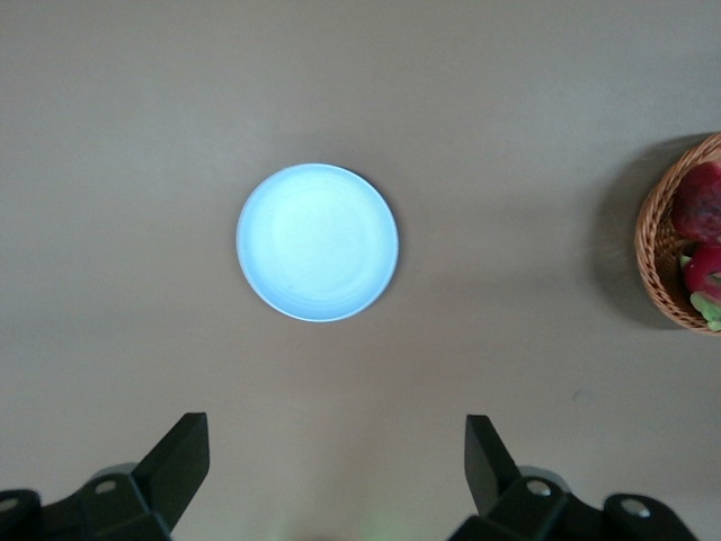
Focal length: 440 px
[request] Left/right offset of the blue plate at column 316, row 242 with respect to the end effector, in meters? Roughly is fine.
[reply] 0.05 meters left
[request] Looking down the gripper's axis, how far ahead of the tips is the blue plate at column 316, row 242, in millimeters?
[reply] 406 millimeters
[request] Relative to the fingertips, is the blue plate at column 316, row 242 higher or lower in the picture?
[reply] higher
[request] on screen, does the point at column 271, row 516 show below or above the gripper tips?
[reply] below
